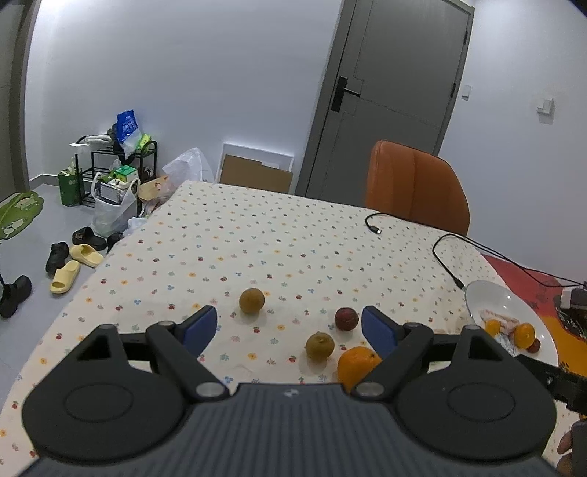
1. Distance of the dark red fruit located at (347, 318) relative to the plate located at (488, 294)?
0.277 m.
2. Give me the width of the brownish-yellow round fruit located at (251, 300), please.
0.026 m.
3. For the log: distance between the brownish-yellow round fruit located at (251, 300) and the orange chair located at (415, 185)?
0.687 m.
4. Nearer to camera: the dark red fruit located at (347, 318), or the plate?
The dark red fruit.
